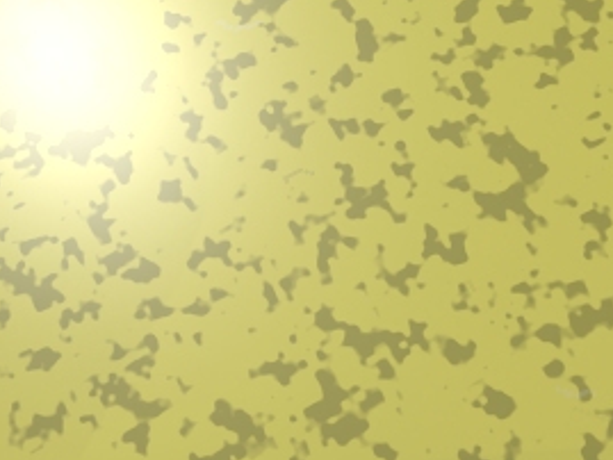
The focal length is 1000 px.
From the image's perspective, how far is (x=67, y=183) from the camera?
0.453 ft

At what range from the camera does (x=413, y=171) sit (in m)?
0.14

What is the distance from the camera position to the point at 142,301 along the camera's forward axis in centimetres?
13.2

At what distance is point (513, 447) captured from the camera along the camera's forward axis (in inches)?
4.90

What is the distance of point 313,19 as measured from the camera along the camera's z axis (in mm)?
143
